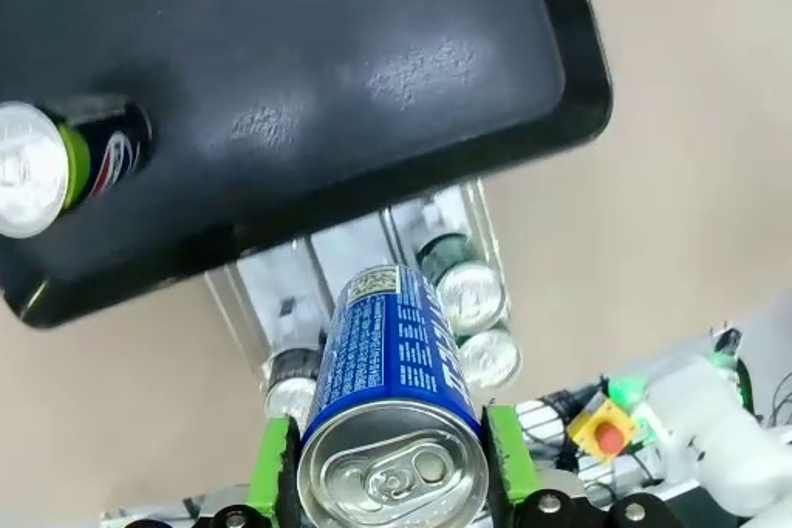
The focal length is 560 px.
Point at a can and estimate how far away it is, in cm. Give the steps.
Location: (392, 468)
Edge pixels: (313, 409), (474, 409)
Span in the image = 474 - 313 = 161 px
True span ≈ 4.1 cm
Distance = focal length * true span / span in the image = 560 * 4.1 / 161 = 14.3 cm
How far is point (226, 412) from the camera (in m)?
0.572
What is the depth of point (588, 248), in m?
0.516
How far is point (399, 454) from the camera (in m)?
0.131
